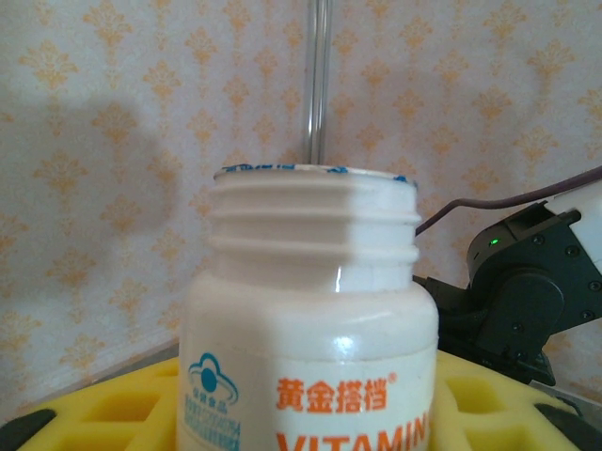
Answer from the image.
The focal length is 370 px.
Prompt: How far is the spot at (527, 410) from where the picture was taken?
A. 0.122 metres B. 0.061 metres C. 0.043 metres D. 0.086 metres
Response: B.

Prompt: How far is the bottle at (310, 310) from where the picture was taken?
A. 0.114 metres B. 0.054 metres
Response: B.

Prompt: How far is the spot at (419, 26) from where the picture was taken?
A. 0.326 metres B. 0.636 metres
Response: B.

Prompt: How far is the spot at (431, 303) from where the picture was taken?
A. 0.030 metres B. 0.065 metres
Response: B.

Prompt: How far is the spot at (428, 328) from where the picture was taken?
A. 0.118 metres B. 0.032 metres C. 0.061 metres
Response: C.

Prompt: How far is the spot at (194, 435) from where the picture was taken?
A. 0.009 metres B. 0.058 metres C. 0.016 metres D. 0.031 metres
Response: B.

